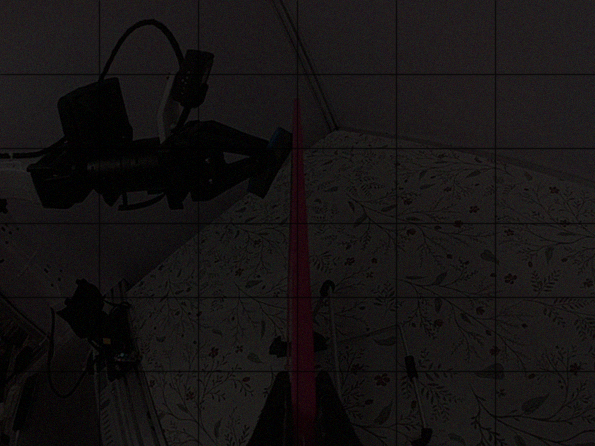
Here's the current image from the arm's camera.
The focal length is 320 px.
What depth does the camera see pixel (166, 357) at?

approximately 18.3in

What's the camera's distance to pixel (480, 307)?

approximately 12.8in

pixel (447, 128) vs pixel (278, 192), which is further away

pixel (278, 192)

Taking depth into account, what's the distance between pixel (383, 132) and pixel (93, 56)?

approximately 28.3in

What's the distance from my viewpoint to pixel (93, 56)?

approximately 20.6in

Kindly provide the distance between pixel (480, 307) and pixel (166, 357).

approximately 18.7in

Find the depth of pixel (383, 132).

approximately 30.5in

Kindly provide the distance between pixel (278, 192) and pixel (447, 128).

approximately 15.8in

